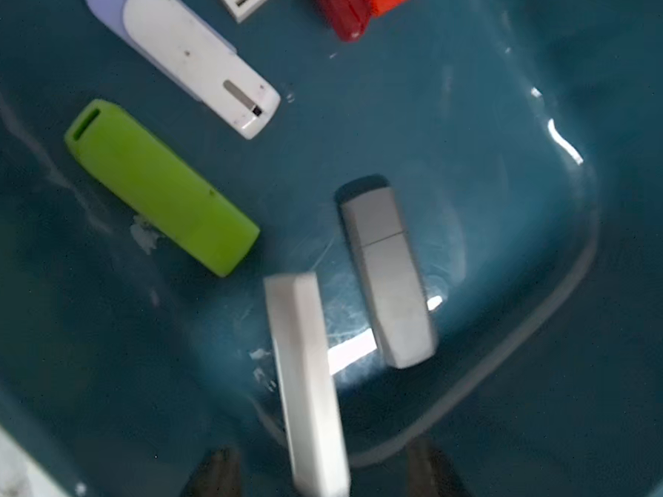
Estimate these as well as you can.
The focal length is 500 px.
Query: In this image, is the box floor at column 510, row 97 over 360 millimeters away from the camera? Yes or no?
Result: no
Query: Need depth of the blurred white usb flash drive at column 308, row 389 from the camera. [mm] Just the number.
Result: 129
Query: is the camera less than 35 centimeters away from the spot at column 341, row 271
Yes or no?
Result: yes
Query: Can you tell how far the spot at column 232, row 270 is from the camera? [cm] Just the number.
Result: 15.5
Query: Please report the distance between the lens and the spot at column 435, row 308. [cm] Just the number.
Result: 17.1
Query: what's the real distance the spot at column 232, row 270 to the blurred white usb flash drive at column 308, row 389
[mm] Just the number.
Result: 44
